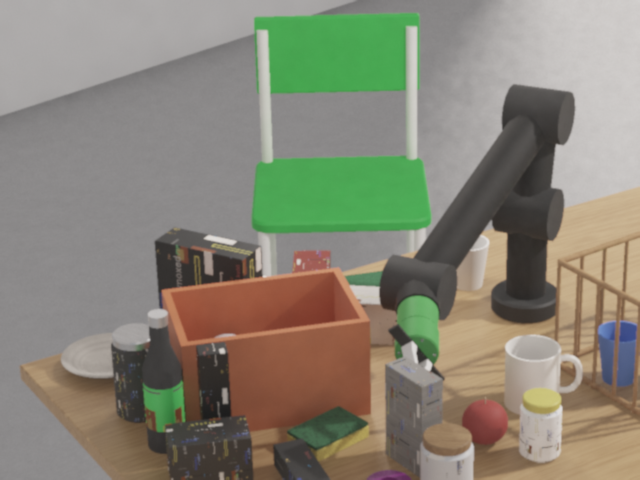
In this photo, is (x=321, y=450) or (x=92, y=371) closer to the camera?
(x=321, y=450)

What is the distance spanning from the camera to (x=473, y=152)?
18.555 feet

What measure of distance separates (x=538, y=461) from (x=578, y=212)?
0.95 m

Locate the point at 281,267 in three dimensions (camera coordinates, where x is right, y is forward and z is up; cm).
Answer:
(-11.2, 488.7, -8.0)

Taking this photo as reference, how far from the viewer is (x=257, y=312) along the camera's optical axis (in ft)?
9.18

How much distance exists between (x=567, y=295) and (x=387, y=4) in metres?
4.28

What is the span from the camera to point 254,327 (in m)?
2.81

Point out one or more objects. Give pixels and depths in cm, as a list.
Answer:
- bottle [161, 382]: 256.1 cm
- cup [623, 352]: 273.2 cm

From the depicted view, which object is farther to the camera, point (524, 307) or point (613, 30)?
point (613, 30)

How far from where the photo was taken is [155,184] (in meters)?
5.47

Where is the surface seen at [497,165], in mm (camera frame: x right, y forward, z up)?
(300, 2831, 126)

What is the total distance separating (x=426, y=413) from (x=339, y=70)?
195.3cm

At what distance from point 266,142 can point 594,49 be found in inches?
101.47

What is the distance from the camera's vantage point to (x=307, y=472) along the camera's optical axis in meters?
2.49

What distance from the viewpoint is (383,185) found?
13.945 feet

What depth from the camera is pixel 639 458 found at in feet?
8.44

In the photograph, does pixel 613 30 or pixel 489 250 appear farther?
pixel 613 30

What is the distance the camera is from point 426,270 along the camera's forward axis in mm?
2738
